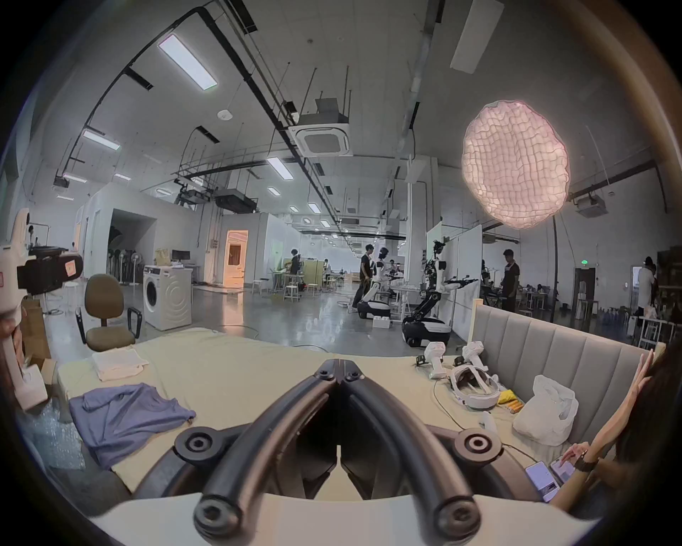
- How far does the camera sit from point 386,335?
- 3.094 m
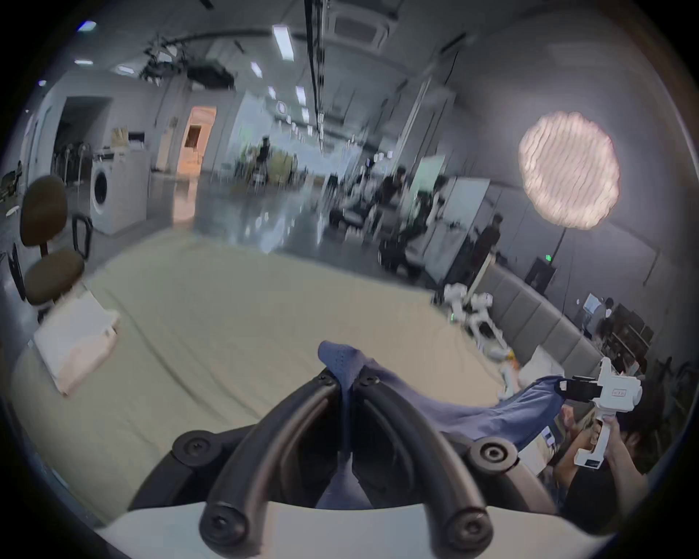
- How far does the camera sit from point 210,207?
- 2.742 m
